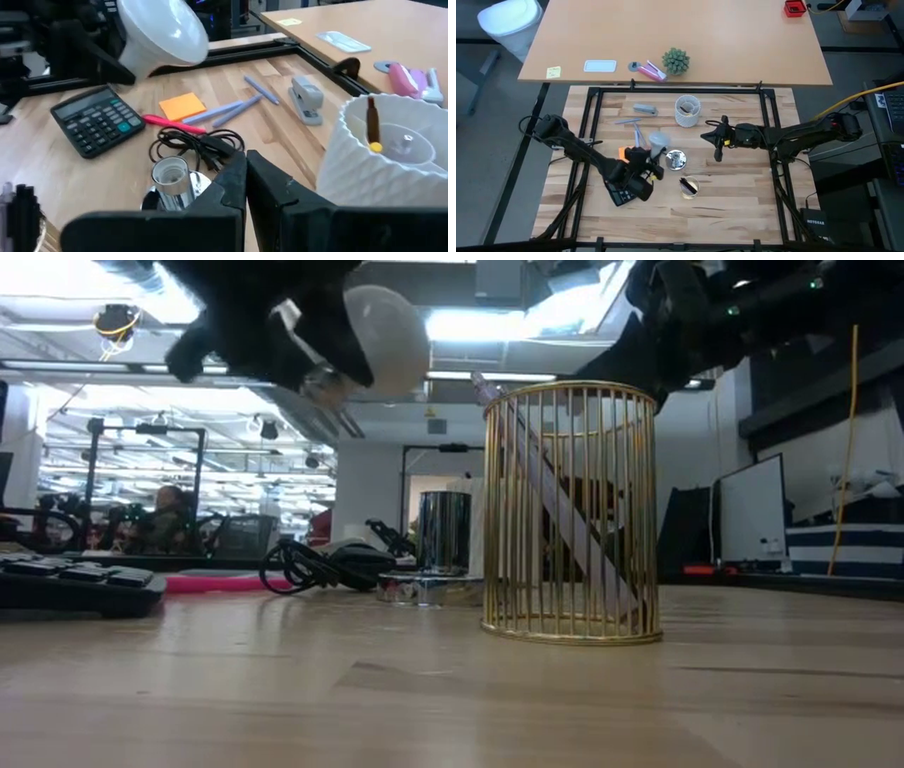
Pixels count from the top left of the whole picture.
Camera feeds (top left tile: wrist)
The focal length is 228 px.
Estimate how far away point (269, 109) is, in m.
0.449
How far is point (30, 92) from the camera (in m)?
0.537
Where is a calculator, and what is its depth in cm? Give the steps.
Location: (94, 120)
Edges: (67, 137), (124, 103)
Apparent size = sqrt((124 - 67)^2 + (137 - 103)^2) = 66 px
Physical size: about 11.4 cm
Depth = focal length * physical size / apparent size = 228 * 11.4 / 66 = 39.4 cm
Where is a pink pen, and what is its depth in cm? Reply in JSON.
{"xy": [175, 125], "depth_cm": 41.6}
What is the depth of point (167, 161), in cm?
24.1
